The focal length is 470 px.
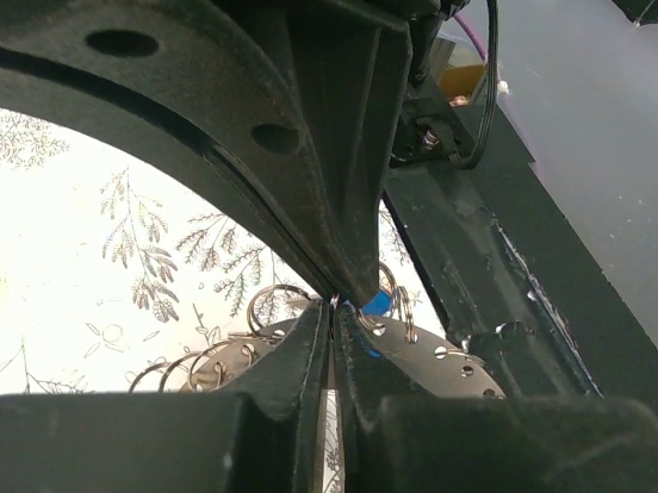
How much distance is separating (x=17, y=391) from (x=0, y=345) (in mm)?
25

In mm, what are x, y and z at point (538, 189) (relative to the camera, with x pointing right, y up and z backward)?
(149, 40, -331)

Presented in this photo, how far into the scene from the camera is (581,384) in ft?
0.839

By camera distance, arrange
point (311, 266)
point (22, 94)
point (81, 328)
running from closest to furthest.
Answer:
point (22, 94) < point (311, 266) < point (81, 328)

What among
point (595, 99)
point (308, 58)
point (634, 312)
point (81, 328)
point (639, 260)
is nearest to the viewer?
point (308, 58)

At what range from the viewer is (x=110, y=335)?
0.227m

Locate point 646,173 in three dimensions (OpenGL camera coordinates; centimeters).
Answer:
(25.2, 5.8, -36.5)

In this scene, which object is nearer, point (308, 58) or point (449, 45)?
point (308, 58)

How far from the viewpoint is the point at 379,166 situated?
0.134 metres

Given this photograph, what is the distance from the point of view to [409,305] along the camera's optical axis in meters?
0.258

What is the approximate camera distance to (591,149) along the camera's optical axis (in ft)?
1.208

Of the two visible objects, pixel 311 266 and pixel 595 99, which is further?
pixel 595 99

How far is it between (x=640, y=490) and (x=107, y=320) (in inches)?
9.49

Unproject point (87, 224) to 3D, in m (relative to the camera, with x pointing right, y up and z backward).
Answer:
(-0.133, 0.012, -0.258)

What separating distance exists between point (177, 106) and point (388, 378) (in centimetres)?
5.8

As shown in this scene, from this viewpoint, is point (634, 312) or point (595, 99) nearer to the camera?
point (634, 312)

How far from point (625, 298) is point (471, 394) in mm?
205

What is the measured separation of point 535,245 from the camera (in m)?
0.302

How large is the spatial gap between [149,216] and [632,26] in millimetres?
528

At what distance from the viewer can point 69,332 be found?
22.5 cm

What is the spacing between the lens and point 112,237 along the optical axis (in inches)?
10.09

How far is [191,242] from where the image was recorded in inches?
10.35

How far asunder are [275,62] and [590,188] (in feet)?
1.105
